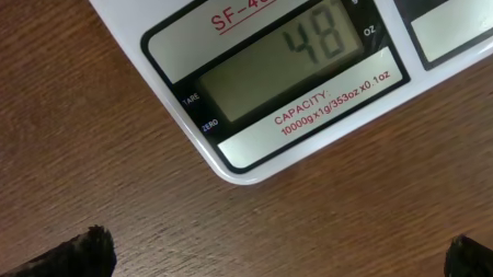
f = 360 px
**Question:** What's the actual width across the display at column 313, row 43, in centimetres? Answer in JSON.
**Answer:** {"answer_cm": 1.7}

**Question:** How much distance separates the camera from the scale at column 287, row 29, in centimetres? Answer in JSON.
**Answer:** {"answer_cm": 10.9}

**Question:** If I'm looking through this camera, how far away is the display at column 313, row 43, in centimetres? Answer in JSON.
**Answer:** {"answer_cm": 11.1}

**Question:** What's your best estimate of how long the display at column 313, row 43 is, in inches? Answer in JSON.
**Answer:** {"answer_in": 2.0}

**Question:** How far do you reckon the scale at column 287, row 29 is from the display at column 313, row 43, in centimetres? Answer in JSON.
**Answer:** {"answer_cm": 0.9}

